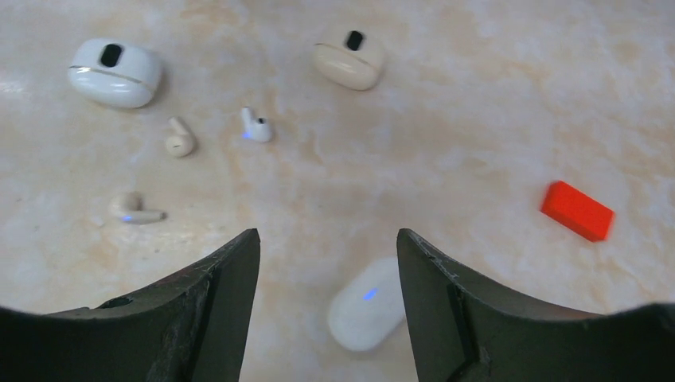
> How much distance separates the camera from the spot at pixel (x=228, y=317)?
10.4 cm
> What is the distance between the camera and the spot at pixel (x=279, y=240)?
23.7 cm
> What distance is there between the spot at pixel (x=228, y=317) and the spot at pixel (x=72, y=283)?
17.5 cm
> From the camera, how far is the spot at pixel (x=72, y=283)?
21.4 cm
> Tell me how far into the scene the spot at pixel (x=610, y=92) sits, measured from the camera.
30.5 cm
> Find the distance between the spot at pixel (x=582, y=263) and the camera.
26.2 cm
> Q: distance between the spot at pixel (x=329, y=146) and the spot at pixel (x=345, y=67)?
5.9 cm
